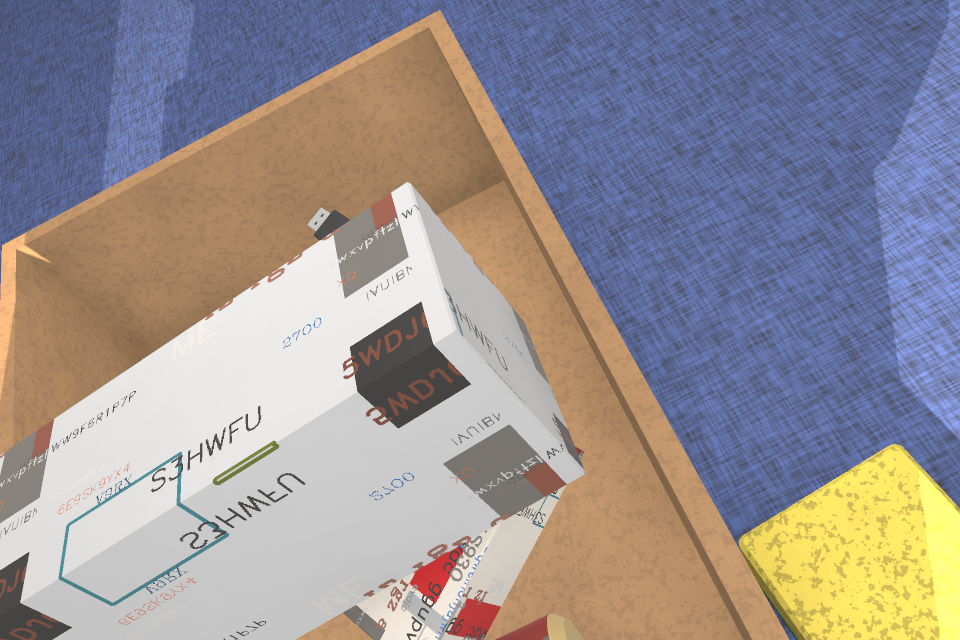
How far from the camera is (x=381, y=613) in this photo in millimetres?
318

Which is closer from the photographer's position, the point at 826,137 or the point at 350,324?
the point at 350,324

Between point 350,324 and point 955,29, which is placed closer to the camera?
point 350,324

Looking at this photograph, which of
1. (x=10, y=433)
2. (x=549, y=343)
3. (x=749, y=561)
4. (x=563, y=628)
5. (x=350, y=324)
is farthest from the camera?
(x=549, y=343)

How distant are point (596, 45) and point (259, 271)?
25.7cm

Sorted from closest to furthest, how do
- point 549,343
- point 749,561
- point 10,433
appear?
1. point 749,561
2. point 10,433
3. point 549,343

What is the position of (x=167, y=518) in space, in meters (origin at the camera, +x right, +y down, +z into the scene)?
(-0.089, 0.057, 0.262)

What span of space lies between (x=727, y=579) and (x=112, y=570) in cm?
18.0

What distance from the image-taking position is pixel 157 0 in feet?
2.709

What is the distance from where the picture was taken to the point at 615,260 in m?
0.491

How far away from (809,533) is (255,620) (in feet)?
0.673

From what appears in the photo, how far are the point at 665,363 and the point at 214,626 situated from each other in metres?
0.243

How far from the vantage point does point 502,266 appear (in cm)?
51.2

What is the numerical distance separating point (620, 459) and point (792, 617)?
0.110 meters

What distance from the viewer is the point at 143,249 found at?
50.2 cm

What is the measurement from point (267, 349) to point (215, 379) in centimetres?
2.1

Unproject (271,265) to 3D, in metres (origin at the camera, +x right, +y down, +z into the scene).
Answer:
(-0.123, -0.032, 0.539)

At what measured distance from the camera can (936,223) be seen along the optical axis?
0.437 meters

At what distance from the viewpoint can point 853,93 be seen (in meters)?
0.496

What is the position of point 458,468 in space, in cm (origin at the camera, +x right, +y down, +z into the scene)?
(-0.6, 4.5, 27.6)

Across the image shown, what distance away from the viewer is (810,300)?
0.438 metres

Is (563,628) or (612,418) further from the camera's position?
(612,418)

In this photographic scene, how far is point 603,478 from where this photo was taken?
0.421 m
